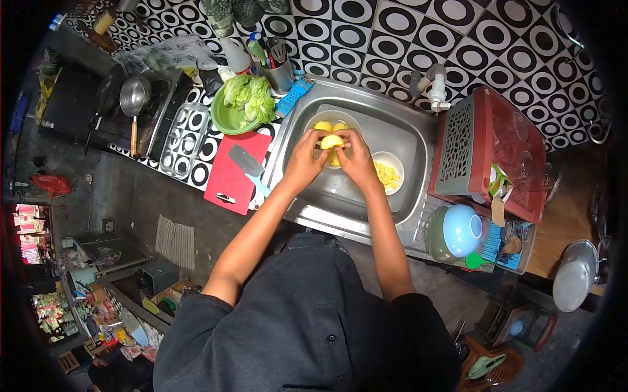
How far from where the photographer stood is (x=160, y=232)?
1.49 m

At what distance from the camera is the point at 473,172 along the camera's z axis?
36.5cm

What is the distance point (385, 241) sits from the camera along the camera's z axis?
1.343ft

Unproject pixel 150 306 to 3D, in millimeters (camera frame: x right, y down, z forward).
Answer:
(-1067, 769, 823)

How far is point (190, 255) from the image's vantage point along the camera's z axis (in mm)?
1469

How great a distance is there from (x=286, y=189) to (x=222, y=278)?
215 mm

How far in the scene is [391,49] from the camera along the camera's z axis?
0.40 m

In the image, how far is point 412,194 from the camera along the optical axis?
2.169 ft

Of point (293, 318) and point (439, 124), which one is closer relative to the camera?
point (293, 318)

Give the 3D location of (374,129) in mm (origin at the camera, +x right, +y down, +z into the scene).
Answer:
(200, -197, 614)

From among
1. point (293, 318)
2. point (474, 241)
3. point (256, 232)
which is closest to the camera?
point (293, 318)

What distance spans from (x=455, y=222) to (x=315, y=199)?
0.48 m

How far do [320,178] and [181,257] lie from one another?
159.9 centimetres

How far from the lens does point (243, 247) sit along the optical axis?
0.35 meters

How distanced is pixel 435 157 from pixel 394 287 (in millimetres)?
459

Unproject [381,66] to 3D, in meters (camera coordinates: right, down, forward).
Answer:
(0.201, -0.363, 0.487)

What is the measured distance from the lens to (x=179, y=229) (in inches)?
58.41

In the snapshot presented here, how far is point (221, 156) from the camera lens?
2.144ft

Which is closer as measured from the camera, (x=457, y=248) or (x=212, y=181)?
(x=457, y=248)

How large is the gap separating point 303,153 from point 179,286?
1.64 m

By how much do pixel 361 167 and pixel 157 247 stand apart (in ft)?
6.70

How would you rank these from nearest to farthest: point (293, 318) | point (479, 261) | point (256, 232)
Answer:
point (293, 318)
point (256, 232)
point (479, 261)

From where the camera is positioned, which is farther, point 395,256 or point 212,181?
point 212,181
